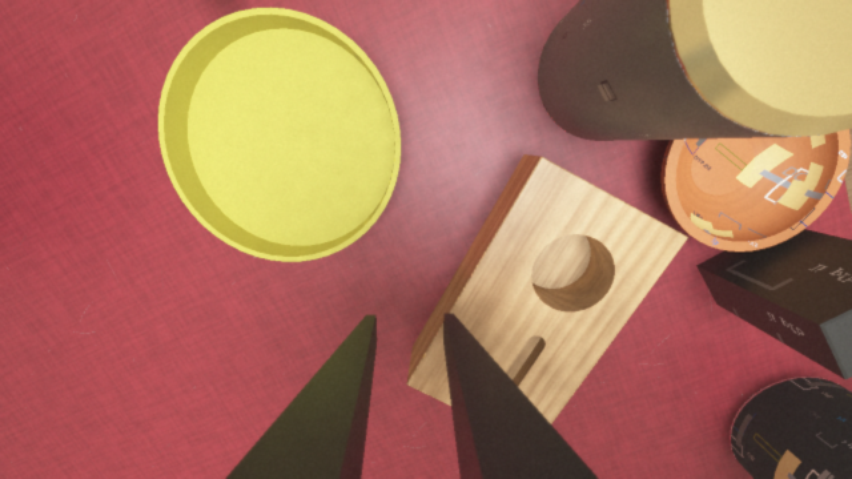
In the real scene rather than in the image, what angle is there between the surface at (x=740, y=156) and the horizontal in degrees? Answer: ~0°
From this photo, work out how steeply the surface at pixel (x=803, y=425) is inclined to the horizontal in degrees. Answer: ~90°
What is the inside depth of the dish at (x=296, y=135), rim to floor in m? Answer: ~0.015 m
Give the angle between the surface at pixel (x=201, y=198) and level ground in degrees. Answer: ~81°
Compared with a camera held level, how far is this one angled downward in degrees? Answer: ~76°
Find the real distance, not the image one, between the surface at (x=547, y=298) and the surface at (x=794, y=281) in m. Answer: ~0.103 m
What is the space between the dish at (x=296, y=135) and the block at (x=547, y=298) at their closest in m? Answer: ~0.052 m
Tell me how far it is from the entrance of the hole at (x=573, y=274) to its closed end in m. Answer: ~0.031 m
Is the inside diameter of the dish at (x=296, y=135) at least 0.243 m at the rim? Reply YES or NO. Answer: NO
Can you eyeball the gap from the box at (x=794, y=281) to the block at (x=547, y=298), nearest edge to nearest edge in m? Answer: ~0.039 m
